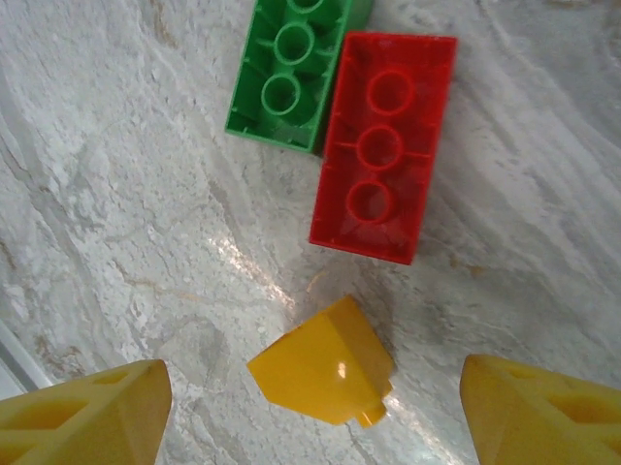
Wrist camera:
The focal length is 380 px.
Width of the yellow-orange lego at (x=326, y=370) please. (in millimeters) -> I'd say 37 mm.
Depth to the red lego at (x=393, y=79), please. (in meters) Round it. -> Its depth is about 0.11 m.
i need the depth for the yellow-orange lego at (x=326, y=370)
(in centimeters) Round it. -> Around 11 cm.
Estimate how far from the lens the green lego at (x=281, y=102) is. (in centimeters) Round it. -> Approximately 13 cm.
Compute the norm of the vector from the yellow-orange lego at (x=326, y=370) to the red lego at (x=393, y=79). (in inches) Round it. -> I get 3 in.
